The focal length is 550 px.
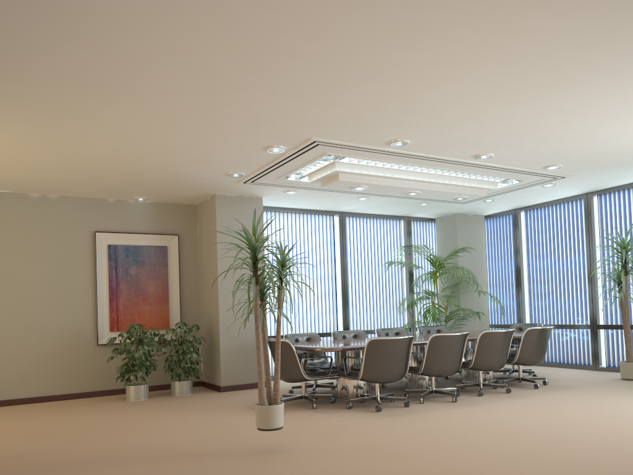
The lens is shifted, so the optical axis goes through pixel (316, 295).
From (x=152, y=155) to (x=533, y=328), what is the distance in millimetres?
5392

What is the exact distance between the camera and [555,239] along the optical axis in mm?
10058

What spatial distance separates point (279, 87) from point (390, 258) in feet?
22.2

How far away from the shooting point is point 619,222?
29.4 ft

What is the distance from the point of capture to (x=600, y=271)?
368 inches

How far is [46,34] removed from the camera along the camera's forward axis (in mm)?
3566

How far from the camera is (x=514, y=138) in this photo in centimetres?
614

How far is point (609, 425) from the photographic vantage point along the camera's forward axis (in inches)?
202

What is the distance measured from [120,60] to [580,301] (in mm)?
8555

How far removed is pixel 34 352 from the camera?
7.89m

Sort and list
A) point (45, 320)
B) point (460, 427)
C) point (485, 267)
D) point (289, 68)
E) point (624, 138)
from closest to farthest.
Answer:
point (289, 68) < point (460, 427) < point (624, 138) < point (45, 320) < point (485, 267)

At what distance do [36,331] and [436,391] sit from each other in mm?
5708

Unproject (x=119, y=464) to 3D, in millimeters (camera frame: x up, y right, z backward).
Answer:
(-1358, -1586, -4392)

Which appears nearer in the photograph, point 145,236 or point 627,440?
point 627,440

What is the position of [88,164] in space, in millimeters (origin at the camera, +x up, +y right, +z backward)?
(1578, -2752, -6585)

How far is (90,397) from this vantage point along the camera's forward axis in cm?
821

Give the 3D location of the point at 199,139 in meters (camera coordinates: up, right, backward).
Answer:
(1.66, -1.24, -5.79)

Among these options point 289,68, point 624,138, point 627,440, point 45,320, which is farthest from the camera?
point 45,320

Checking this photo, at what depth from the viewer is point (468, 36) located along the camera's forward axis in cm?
378

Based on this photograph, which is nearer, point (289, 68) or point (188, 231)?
point (289, 68)

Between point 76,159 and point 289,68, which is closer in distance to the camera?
point 289,68

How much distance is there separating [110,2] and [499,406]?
18.0 feet

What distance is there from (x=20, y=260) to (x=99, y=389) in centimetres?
220
